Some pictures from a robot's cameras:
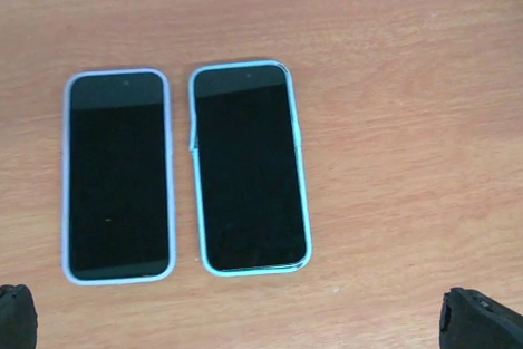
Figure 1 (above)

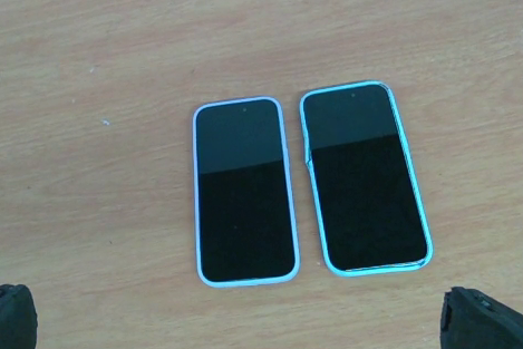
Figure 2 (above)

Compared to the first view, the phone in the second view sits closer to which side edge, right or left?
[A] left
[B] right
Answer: [B]
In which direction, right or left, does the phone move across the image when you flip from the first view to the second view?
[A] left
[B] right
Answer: [B]
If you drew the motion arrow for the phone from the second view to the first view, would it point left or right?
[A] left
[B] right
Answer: [A]
